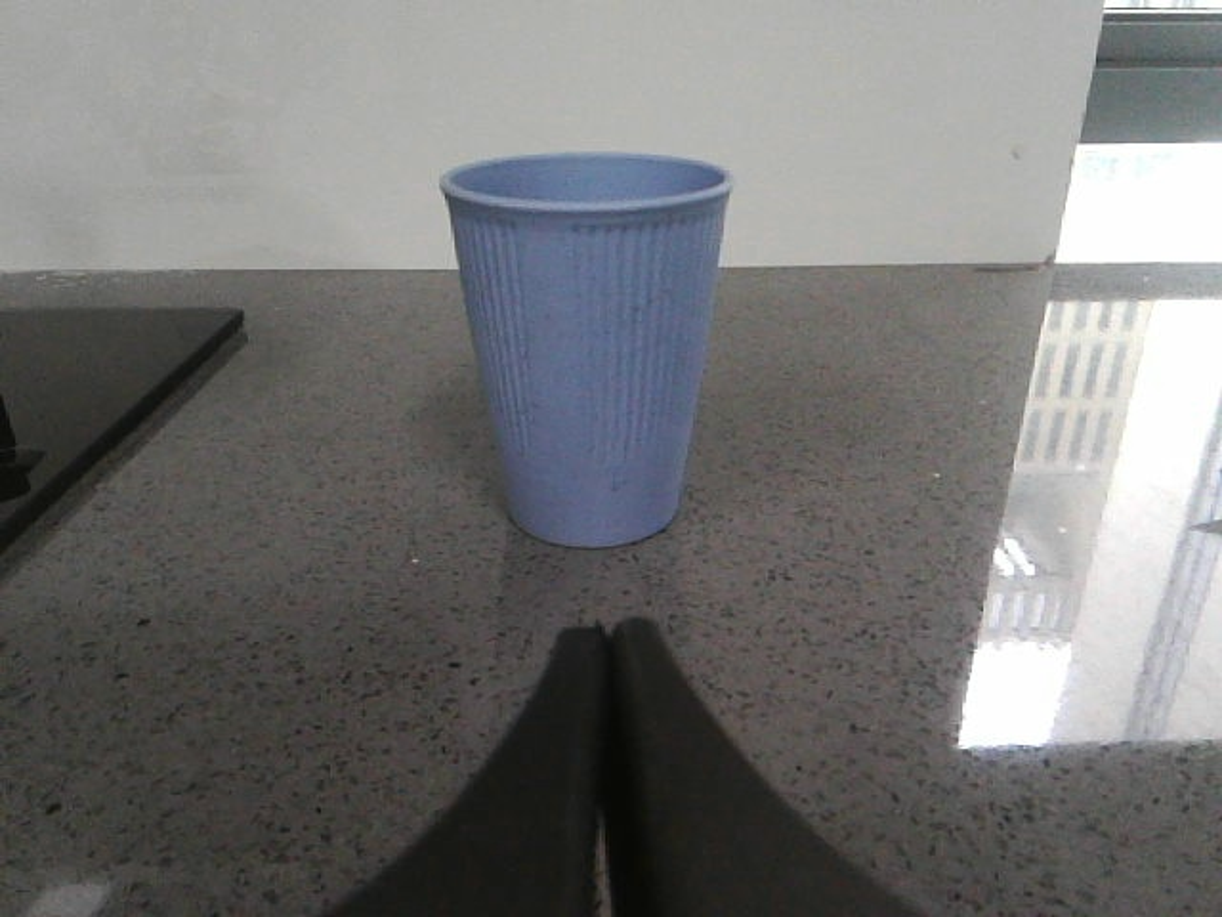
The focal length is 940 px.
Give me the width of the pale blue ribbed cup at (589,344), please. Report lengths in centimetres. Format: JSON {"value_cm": 6.5}
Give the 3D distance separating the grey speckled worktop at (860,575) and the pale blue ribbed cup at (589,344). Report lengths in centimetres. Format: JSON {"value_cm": 10.7}
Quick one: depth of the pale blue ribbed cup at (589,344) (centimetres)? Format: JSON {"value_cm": 24.3}
